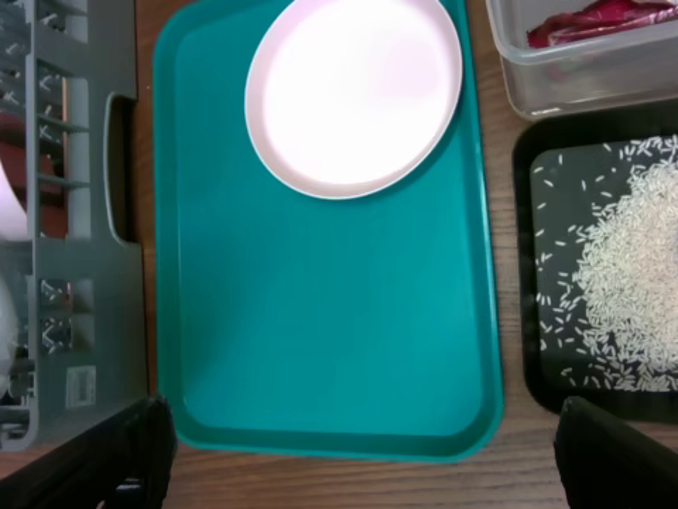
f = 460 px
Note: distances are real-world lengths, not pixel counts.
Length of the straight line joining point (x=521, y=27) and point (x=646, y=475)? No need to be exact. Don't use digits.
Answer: thirty-four centimetres
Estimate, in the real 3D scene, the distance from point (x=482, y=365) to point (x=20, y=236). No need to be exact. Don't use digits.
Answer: forty centimetres
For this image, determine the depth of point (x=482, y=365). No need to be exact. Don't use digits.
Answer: thirty-three centimetres
